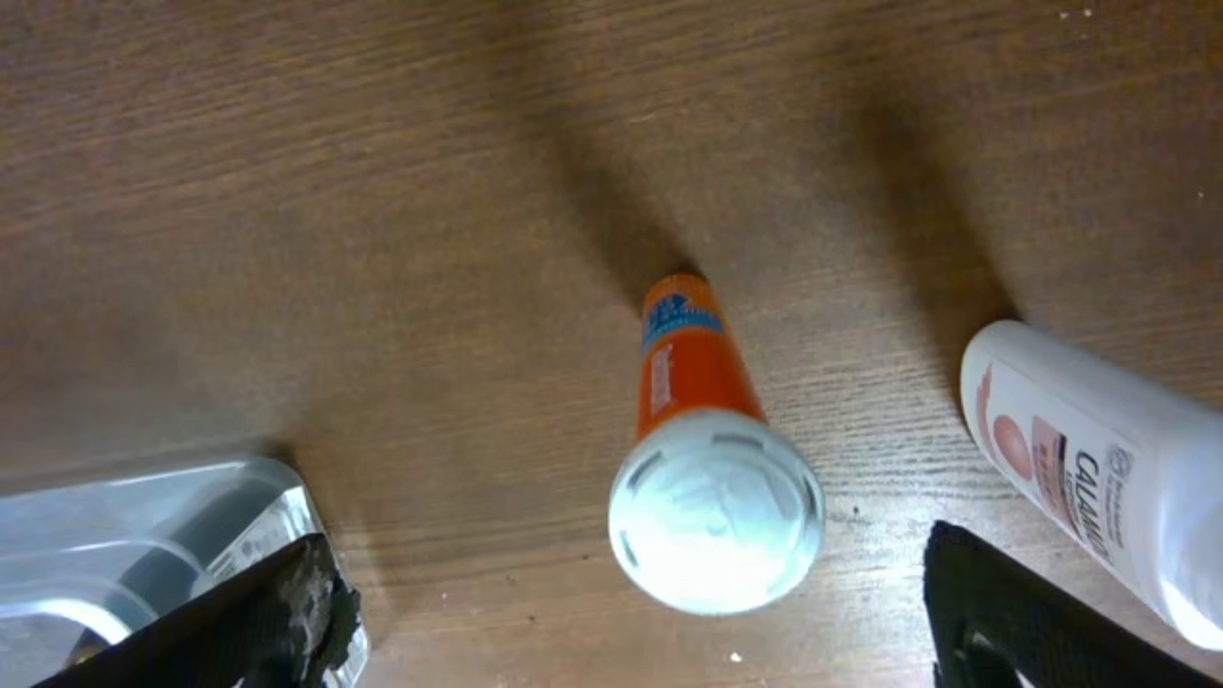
When the wrist drifts right in the image from above the white bottle at 1105,446, is it going toward or away from the white cap at 715,515?
away from
After the white cap at 715,515 and the white bottle at 1105,446 trade places, the white bottle at 1105,446 ends up on which side of where it started in the image, left or right?
left
